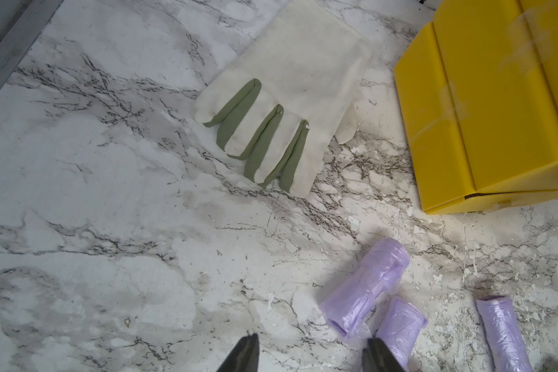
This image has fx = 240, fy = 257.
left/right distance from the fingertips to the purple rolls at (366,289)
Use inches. Right: 2.2 in
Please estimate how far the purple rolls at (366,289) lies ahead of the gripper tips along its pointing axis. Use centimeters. 10.6 cm
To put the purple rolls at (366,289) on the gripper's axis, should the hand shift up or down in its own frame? Down
